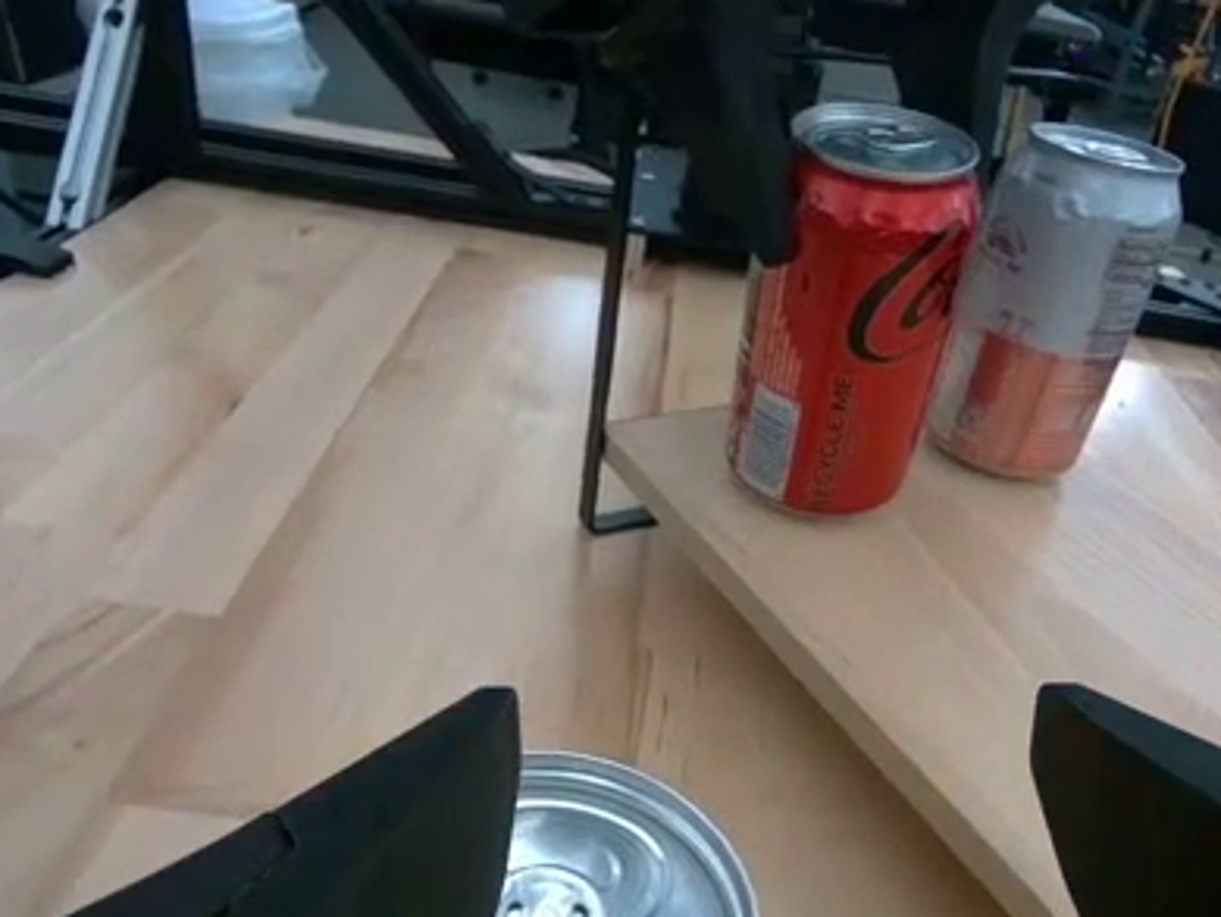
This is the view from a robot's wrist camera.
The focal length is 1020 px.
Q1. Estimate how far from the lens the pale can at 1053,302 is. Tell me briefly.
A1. The pale can at 1053,302 sits 36.0 centimeters from the camera.

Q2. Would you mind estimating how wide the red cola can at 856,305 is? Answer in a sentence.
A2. From the image, the width of the red cola can at 856,305 is estimated at 6.4 centimeters.

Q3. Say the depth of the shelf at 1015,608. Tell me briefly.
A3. From the lens, the shelf is about 33.3 centimeters away.

